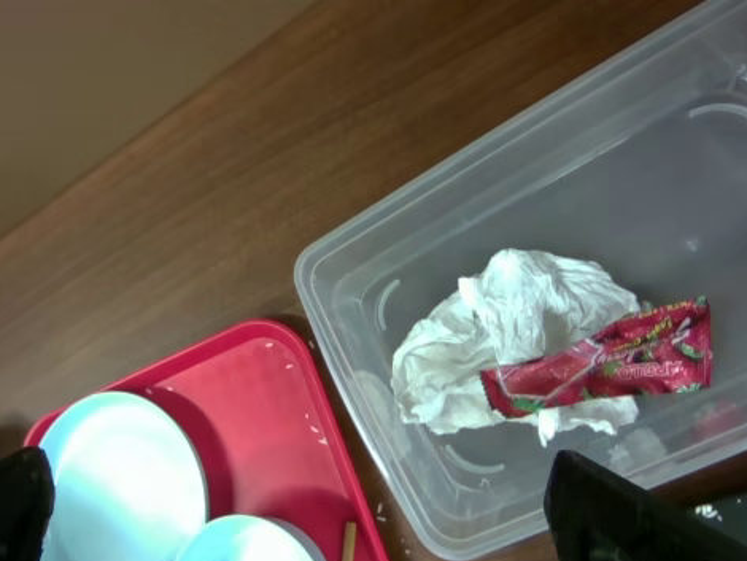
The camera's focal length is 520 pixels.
Is the white tissue to the gripper's left or to its right?
right
left or right for the red tray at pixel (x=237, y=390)
left
How far ahead of the fingertips is the white tissue, measured along the gripper's pointing direction? No need to be exact.
roughly 22 cm
What direction, left or right, puts the gripper in line with the red wrapper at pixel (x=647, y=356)?
right
Distance of the red wrapper from the lens? No need to be exact.
roughly 29 cm
What depth would a depth sensor at the camera report for the red tray? No need to be exact.
roughly 42 cm
